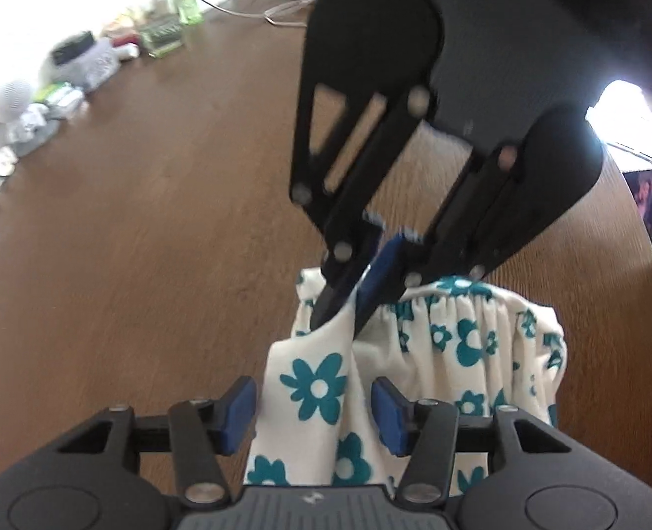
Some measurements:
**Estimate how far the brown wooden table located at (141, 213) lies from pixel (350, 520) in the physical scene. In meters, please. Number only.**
0.275

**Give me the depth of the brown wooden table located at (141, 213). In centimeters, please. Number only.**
26.4

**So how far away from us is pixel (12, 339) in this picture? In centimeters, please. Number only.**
20.6

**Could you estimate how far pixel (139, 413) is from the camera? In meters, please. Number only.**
0.173

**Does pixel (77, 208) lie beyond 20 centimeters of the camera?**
Yes.

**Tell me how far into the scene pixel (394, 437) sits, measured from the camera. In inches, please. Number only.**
3.9

